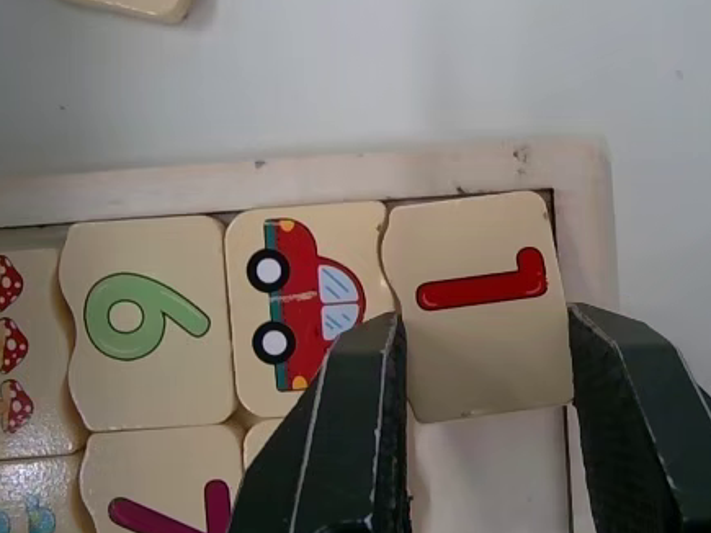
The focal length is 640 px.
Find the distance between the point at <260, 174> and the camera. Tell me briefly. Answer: It's 11.5cm away.
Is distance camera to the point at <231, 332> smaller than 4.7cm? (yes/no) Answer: no
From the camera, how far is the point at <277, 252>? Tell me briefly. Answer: That's 11.2cm.
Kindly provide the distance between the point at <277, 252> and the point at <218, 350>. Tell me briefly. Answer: About 2.0cm apart.
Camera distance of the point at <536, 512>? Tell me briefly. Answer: That's 11.1cm.
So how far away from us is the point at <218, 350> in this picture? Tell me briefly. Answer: It's about 11.3cm away.
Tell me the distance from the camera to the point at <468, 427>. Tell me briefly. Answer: Approximately 11.1cm.
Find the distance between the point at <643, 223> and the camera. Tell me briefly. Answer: The point at <643, 223> sits about 11.1cm away.
